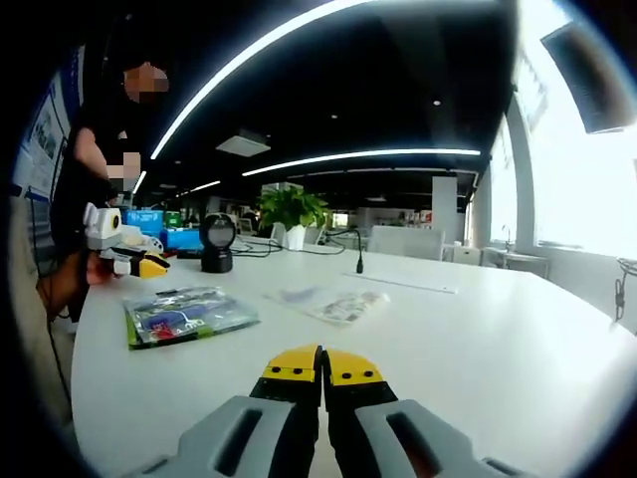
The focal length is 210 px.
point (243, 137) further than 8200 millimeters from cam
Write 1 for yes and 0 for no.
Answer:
0
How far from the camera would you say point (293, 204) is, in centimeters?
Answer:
94.2
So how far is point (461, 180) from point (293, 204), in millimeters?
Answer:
5091
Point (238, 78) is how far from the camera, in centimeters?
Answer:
191.2
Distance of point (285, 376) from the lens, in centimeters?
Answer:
7.2
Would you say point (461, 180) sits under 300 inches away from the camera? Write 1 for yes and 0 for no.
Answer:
1
